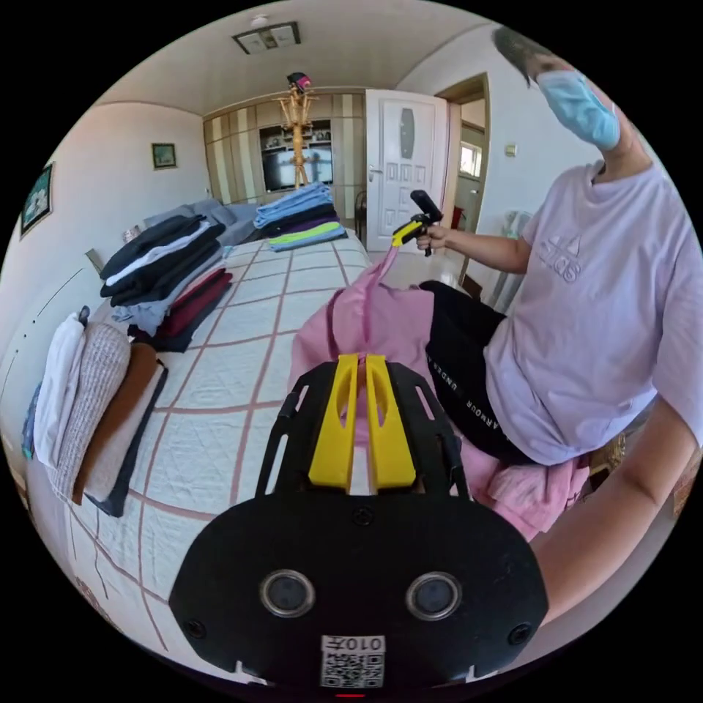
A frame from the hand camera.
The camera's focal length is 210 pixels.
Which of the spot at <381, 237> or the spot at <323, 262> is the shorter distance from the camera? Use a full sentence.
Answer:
Looking at the spot at <381, 237> and the spot at <323, 262>, what sits nearer the lens is the spot at <323, 262>.
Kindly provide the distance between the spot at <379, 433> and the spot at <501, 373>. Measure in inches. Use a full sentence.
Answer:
distance from the spot at <379, 433> to the spot at <501, 373> is roughly 16.5 inches
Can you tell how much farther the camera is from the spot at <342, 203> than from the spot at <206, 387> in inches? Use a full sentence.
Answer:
The distance from the camera to the spot at <342, 203> exceeds that to the spot at <206, 387> by 106.8 inches.
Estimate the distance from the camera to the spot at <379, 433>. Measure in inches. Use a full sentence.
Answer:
Looking through the camera, the spot at <379, 433> is about 3.0 inches away.
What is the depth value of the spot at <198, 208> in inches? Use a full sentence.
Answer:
The spot at <198, 208> has a depth from the camera of 73.0 inches.
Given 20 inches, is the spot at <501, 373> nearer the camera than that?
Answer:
Yes
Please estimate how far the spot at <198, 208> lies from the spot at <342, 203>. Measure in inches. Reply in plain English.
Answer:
Straight-line distance, the spot at <198, 208> to the spot at <342, 203>: 94.1 inches.
